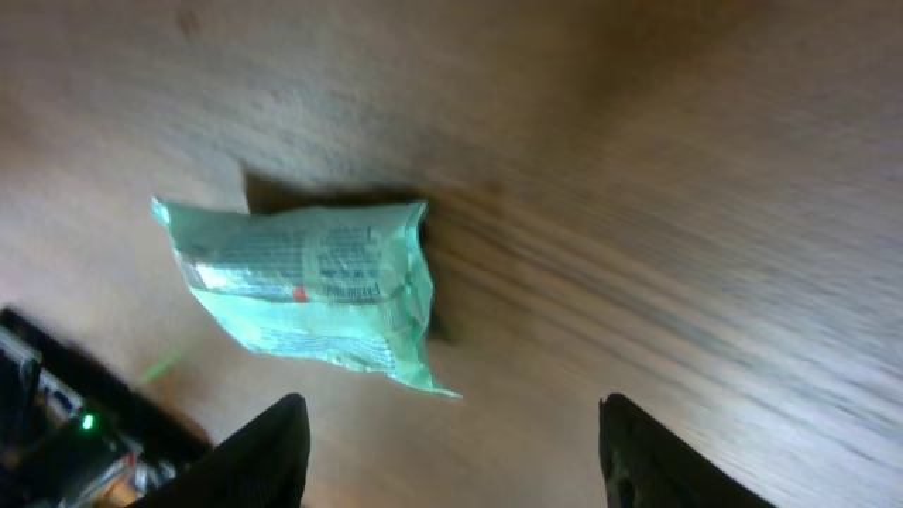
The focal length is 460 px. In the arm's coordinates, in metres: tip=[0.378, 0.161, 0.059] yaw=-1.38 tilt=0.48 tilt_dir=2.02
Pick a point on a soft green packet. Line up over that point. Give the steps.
Soft green packet: at (308, 280)
Going straight down, the gripper lands at: (543, 261)
Offset right in the image ~ -0.072 m
Offset up in the image ~ -0.011 m
Image right, in the arm's axes = (cos(yaw), sin(yaw)) = (cos(-1.38), sin(-1.38)) = (0.190, -0.982)
Image up, in the arm's axes = (-sin(yaw), cos(yaw)) = (0.982, 0.190)
Move = offset right * image right + offset up * image up = -0.072 * (0.190, -0.982) + (-0.011) * (0.982, 0.190) = (-0.024, 0.069) m
Goal = tip + move = (0.378, 0.161) + (-0.024, 0.069) = (0.354, 0.230) m
Length of the move = sqrt((-0.024)**2 + 0.069**2) = 0.073 m
Lined up to begin with (within 0.02 m)? 0.073 >= 0.02, so no
